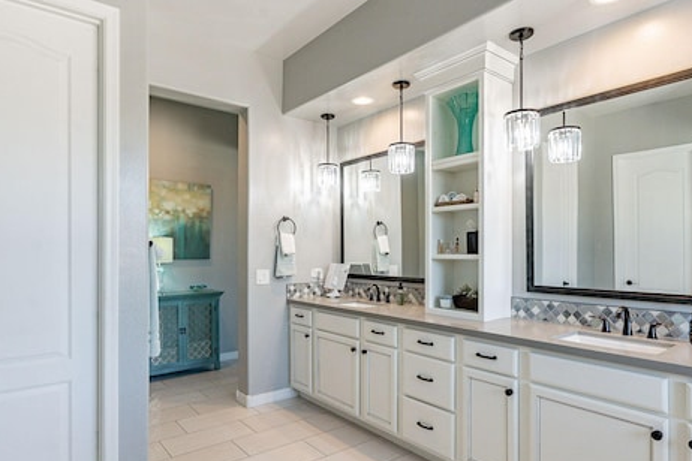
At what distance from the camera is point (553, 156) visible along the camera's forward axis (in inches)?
94.7

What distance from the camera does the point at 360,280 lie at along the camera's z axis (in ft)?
12.8

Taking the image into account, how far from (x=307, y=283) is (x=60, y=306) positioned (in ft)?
7.37

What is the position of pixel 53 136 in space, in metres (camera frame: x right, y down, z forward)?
(-1.38, -0.44, 1.98)

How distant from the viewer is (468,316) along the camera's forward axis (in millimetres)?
2594

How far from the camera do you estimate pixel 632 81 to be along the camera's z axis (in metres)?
2.27

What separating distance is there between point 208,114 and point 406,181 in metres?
2.88

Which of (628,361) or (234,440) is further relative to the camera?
(234,440)

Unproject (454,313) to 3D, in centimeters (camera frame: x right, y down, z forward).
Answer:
(70, 55, 269)

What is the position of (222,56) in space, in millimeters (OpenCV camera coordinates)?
(-1020, -1429, 3488)

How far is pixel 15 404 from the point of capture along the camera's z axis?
183cm

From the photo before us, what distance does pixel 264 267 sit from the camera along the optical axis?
367cm

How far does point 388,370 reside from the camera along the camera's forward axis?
2.78 metres

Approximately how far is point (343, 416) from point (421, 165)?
213cm

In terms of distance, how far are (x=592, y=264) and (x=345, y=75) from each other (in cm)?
211

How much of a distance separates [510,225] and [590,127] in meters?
0.71

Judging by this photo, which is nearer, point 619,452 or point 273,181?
point 619,452

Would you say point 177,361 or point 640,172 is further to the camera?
point 177,361

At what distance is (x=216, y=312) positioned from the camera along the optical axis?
4.69 metres

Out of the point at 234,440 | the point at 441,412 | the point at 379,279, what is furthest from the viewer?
the point at 379,279

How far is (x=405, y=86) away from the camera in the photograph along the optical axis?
3.22 meters

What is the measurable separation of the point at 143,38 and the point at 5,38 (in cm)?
58

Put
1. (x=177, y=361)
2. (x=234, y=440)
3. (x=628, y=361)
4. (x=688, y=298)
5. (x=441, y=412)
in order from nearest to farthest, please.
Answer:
(x=628, y=361) → (x=688, y=298) → (x=441, y=412) → (x=234, y=440) → (x=177, y=361)
